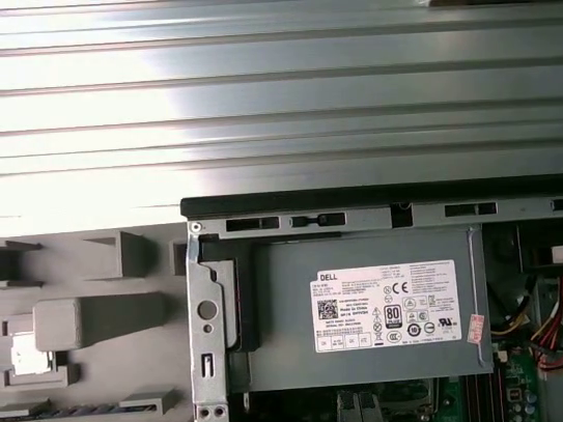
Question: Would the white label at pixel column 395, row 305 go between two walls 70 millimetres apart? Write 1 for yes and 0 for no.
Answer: 1

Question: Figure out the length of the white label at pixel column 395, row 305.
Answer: Roughly 77 millimetres at its longest.

